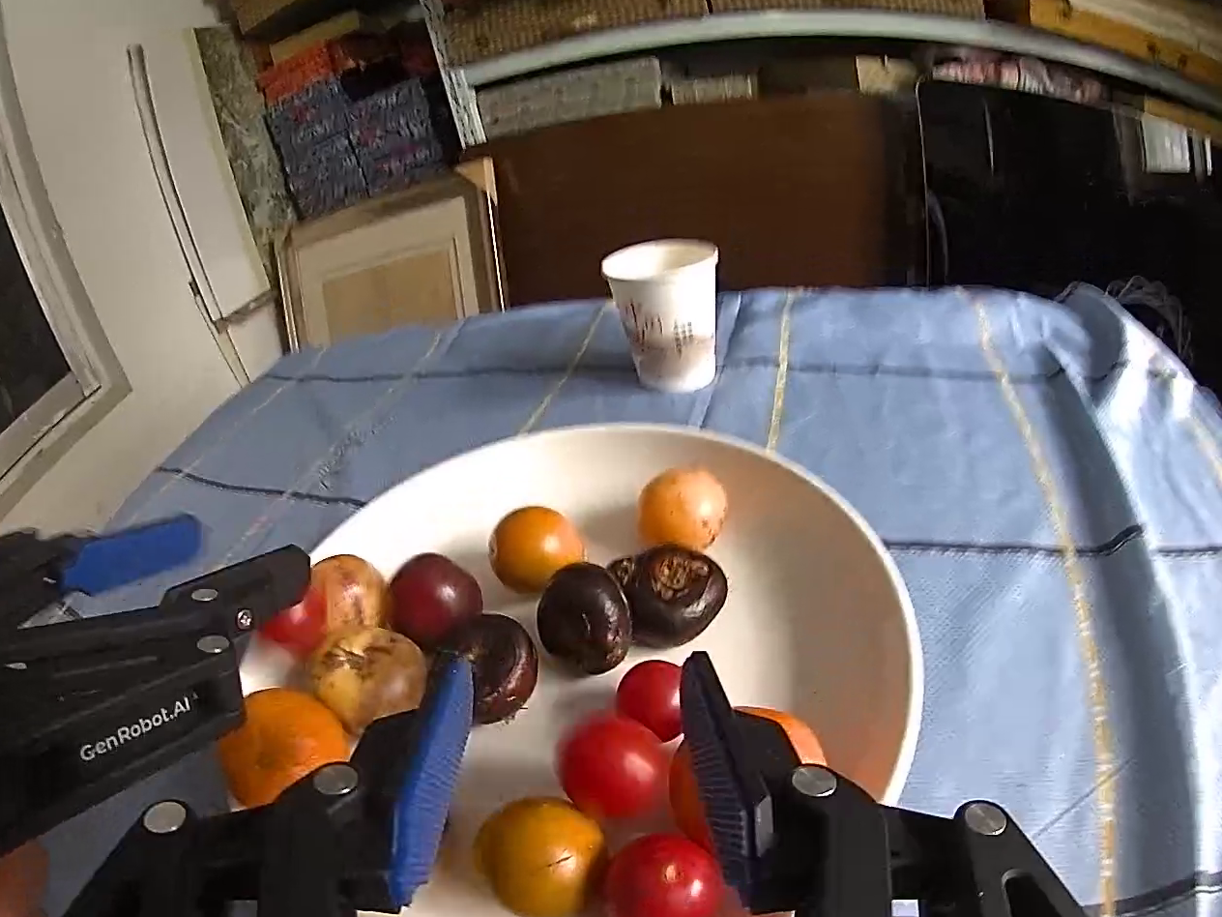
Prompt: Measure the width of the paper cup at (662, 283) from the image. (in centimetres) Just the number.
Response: 6.0

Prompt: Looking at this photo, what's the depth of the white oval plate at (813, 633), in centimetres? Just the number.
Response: 20.6

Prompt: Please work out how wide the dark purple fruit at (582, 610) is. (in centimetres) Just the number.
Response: 3.5

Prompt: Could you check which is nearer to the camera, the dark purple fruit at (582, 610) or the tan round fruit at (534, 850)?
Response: tan round fruit

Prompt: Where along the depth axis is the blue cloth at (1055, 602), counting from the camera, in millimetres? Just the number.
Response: 193

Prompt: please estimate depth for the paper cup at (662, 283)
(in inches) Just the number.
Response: 13.0

